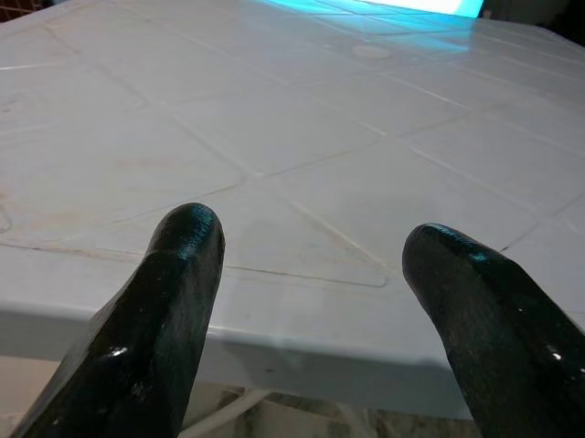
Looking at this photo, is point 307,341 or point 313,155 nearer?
point 307,341

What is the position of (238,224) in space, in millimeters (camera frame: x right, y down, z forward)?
(-27, 3, 180)

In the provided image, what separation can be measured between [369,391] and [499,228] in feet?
0.382

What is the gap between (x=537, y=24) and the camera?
85.0 centimetres

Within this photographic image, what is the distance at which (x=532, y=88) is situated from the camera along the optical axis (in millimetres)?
392

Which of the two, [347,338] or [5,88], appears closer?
[347,338]

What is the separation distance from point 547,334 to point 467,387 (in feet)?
0.075

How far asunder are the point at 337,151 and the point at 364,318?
0.127 m

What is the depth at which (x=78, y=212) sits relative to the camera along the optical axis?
0.174 m

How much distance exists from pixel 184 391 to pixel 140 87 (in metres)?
0.271

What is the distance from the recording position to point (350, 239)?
0.180 meters

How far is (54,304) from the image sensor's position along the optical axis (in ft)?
0.447

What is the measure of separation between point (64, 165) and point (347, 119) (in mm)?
190

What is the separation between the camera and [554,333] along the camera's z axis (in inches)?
2.39

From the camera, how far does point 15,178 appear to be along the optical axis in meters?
0.188

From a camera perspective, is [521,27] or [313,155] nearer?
[313,155]

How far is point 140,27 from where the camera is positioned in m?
0.403

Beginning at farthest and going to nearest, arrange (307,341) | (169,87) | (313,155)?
(169,87)
(313,155)
(307,341)

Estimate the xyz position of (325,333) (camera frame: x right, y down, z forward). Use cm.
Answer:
(1.2, 4.3, 13.9)

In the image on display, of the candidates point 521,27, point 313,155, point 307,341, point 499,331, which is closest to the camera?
point 499,331

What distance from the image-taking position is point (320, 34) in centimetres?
46.6

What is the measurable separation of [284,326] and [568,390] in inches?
3.80

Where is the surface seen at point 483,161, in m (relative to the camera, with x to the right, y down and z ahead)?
(0.131, -0.040, 0.256)
